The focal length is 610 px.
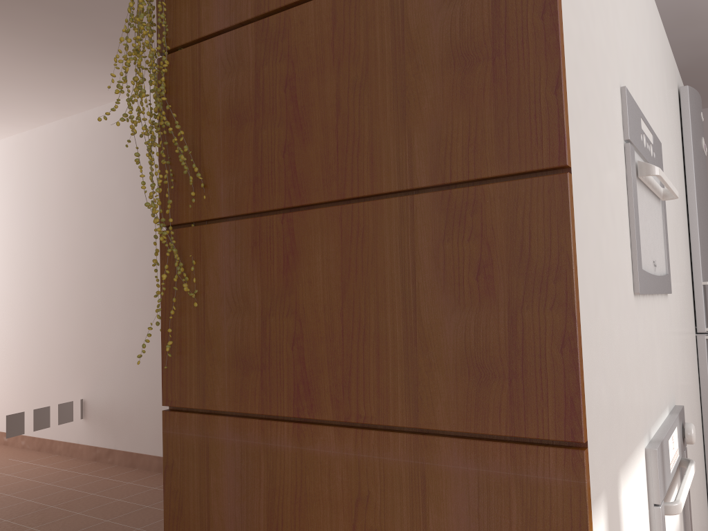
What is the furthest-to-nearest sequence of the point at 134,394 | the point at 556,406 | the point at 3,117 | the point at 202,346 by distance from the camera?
the point at 3,117, the point at 134,394, the point at 202,346, the point at 556,406

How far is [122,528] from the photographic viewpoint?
2.90 metres

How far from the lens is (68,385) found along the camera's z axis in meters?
4.46

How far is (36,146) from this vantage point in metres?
4.81

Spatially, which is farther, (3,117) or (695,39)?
(3,117)

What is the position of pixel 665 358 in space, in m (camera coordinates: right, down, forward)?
(0.86, 0.26, 1.68)

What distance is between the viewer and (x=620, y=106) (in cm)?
133

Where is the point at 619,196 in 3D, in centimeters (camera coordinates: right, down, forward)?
(54, -14, 124)

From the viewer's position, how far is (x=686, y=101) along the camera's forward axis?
2598mm

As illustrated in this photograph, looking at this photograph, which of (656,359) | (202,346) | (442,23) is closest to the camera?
(442,23)

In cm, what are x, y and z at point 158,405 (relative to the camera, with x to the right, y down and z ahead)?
(-125, 90, 392)

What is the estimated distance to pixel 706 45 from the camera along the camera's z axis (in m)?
3.69

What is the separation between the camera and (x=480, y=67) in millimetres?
976

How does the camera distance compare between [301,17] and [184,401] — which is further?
[184,401]

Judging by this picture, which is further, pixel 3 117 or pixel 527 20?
pixel 3 117

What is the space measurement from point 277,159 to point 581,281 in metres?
0.61

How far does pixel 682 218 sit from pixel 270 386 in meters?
1.94

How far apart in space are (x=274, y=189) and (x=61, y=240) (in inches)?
155

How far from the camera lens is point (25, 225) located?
486 cm

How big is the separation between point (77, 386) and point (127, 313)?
0.77m

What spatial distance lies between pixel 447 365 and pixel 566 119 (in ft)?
1.37

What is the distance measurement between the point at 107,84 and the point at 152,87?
28 cm

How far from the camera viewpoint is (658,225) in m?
1.68
